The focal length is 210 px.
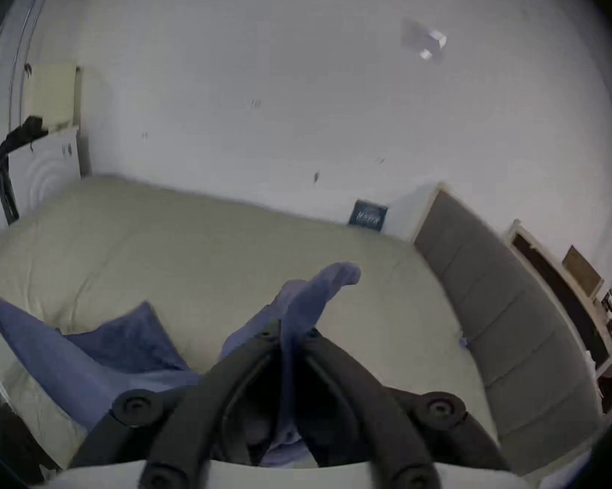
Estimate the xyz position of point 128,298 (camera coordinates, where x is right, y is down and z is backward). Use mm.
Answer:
(-479, 158, -431)

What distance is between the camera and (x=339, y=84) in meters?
0.742

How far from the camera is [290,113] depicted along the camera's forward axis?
32.13 inches

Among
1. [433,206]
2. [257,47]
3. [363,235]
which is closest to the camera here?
[257,47]

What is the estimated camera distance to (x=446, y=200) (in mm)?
823

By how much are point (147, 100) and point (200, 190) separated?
2.026ft

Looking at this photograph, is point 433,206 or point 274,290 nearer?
point 274,290

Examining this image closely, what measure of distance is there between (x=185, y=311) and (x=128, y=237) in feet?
1.433

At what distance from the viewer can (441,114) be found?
770 millimetres

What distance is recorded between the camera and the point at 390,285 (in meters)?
0.786

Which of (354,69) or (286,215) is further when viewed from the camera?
(286,215)

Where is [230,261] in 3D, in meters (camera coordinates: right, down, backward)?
(-0.258, 0.063, -0.701)

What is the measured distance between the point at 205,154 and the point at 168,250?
0.531m

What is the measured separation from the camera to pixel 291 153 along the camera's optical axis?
0.908 meters

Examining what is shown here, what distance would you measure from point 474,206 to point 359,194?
2.495 ft

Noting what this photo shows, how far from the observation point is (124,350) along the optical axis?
0.318m

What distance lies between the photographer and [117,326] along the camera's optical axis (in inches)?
13.91

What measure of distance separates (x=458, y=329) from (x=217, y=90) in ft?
4.522

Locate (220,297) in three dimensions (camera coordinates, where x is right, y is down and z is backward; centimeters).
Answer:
(-23.9, 15.4, -55.7)

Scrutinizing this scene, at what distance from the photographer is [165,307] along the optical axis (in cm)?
46.2

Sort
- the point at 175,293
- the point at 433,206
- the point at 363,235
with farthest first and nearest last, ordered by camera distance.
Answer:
the point at 363,235 → the point at 433,206 → the point at 175,293

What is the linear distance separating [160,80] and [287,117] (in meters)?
0.726

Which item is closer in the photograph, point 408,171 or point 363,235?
point 408,171
